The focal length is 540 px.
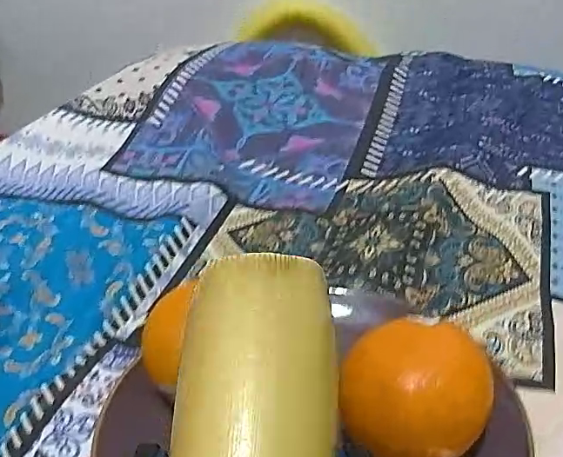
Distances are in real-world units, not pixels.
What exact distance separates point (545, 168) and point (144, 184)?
1.060 ft

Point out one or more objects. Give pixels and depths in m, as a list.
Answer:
- dark round plate (510, 451): 0.202 m

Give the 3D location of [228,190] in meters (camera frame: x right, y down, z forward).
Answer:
(-0.040, -0.030, 0.413)

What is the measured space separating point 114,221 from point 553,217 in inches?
12.70

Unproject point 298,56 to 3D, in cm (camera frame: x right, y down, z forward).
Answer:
(2.0, -18.9, 56.6)

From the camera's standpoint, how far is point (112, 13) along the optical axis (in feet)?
4.19

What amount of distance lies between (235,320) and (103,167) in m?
0.36

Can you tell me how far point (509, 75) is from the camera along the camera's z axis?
0.50 meters

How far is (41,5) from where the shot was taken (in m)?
1.28

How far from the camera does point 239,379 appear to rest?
106 mm

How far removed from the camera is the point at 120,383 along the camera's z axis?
0.25 m

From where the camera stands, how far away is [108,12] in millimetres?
1278

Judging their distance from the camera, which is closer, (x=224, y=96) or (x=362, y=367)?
(x=362, y=367)

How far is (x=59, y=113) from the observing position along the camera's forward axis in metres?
0.49

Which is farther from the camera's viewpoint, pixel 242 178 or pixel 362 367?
pixel 242 178

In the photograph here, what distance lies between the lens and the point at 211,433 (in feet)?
0.33

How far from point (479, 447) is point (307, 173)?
0.908 feet

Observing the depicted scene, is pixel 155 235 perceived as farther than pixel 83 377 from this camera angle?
Yes
